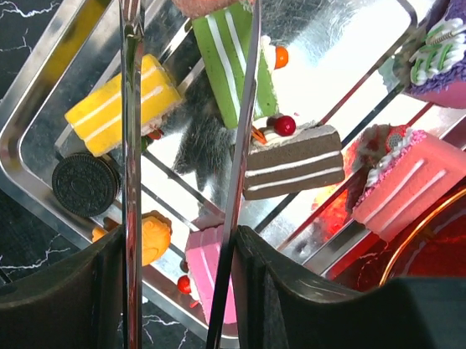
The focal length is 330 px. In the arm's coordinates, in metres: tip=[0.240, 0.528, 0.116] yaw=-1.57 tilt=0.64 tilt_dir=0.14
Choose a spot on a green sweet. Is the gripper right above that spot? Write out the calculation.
Green sweet: at (231, 57)
Going straight down, the gripper lands at: (196, 185)
Error right in the image ≈ 0.022 m
Error up in the image ≈ 0.081 m
Image right, in the arm's axes = (cos(yaw), sin(yaw)) = (cos(-1.57), sin(-1.57)) = (0.001, -1.000)
Image up, in the arm's axes = (-sin(yaw), cos(yaw)) = (1.000, 0.001)
Move = error right × image right + error up × image up = 0.022 × (0.001, -1.000) + 0.081 × (1.000, 0.001) = (0.081, -0.022) m
Target = tip + move = (0.240, 0.528) + (0.081, -0.022) = (0.321, 0.506) m
Length of the move = √(0.081² + (-0.022)²) = 0.084 m
Lined up (within 0.02 m)? 0.084 ≥ 0.02, so no
